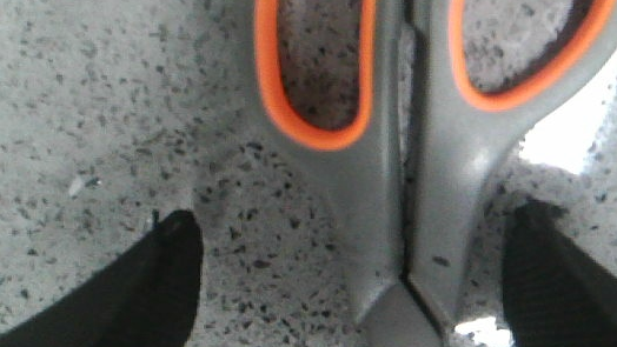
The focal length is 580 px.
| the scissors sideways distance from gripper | Right: 1.1 cm |
